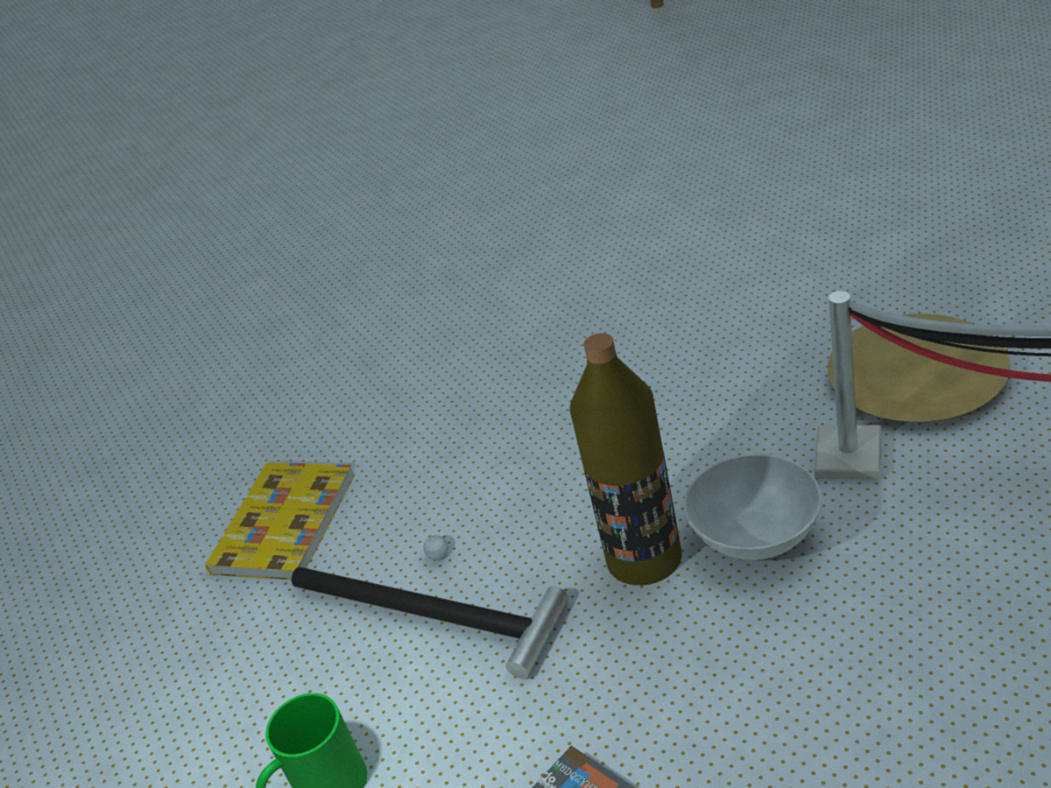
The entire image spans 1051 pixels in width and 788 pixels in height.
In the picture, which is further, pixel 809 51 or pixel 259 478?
pixel 809 51

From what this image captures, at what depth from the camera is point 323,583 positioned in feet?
4.731

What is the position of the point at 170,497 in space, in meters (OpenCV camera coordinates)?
(-0.488, 0.143, 1.669)

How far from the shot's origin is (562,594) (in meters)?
1.352

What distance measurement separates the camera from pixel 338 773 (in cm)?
119.2

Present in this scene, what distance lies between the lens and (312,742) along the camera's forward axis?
1.254 m

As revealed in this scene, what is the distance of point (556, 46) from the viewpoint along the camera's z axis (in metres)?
2.616

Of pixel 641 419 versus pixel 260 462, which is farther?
pixel 260 462

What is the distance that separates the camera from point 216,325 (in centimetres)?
200.2

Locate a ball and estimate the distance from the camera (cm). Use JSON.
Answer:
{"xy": [435, 547], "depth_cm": 144.7}

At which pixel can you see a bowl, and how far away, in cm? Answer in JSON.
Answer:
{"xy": [752, 505], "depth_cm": 142.0}

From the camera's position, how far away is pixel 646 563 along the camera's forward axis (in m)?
1.345

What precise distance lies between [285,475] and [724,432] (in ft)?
1.914

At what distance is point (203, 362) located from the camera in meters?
1.921

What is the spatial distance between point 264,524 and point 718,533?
0.578 metres

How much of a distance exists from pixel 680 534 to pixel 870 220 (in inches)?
27.41

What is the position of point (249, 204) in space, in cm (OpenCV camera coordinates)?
(-53.0, -36.3, 232.8)

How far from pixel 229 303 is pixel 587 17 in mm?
1144

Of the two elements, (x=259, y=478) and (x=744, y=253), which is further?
(x=744, y=253)
